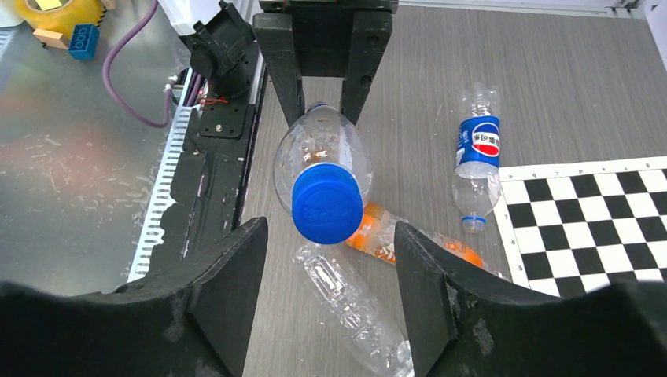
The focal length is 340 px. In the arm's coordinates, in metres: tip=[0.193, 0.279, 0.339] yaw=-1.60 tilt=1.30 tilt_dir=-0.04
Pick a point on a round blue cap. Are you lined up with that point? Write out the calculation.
Round blue cap: pixel (327, 203)
Going straight down, the gripper lands at: (328, 227)
Gap right in the picture ≈ 0.000 m
Gap up in the picture ≈ 0.006 m
Picture right, in the arm's axes = (cos(yaw), sin(yaw)) = (cos(-1.60), sin(-1.60)) = (-0.029, -1.000)
Picture up, in the arm's axes = (-sin(yaw), cos(yaw)) = (1.000, -0.029)
Move = gap right × picture right + gap up × picture up = 0.000 × (-0.029, -1.000) + 0.006 × (1.000, -0.029) = (0.006, 0.000) m
New position = tip + move = (0.193, 0.279) + (0.006, 0.000) = (0.199, 0.279) m
Length of the move = √(0.006² + 0.000²) = 0.006 m
Lined up (within 0.02 m)? 0.006 < 0.02, so yes
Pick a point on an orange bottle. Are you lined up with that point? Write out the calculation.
Orange bottle: pixel (371, 239)
Going straight down, the gripper lands at: (328, 227)
Gap right in the picture ≈ 0.058 m
Gap up in the picture ≈ 0.068 m, ignoring height (the point only appears below the landing spot because of the viewpoint)
Picture right, in the arm's axes = (cos(yaw), sin(yaw)) = (cos(-1.60), sin(-1.60)) = (-0.029, -1.000)
Picture up, in the arm's axes = (-sin(yaw), cos(yaw)) = (1.000, -0.029)
Move = gap right × picture right + gap up × picture up = 0.058 × (-0.029, -1.000) + 0.068 × (1.000, -0.029) = (0.066, -0.060) m
New position = tip + move = (0.193, 0.279) + (0.066, -0.060) = (0.259, 0.219) m
Length of the move = √(0.066² + (-0.060)²) = 0.089 m
Lined up (within 0.02 m)? 0.089 ≥ 0.02, so no
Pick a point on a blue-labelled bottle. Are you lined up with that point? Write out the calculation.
Blue-labelled bottle: pixel (476, 188)
Going straight down, the gripper lands at: (328, 227)
Gap right in the picture ≈ 0.203 m
Gap up in the picture ≈ 0.142 m
Picture right, in the arm's axes = (cos(yaw), sin(yaw)) = (cos(-1.60), sin(-1.60)) = (-0.029, -1.000)
Picture up, in the arm's axes = (-sin(yaw), cos(yaw)) = (1.000, -0.029)
Move = gap right × picture right + gap up × picture up = 0.203 × (-0.029, -1.000) + 0.142 × (1.000, -0.029) = (0.136, -0.207) m
New position = tip + move = (0.193, 0.279) + (0.136, -0.207) = (0.329, 0.072) m
Length of the move = √(0.136² + (-0.207)²) = 0.248 m
Lined up (within 0.02 m)? 0.248 ≥ 0.02, so no
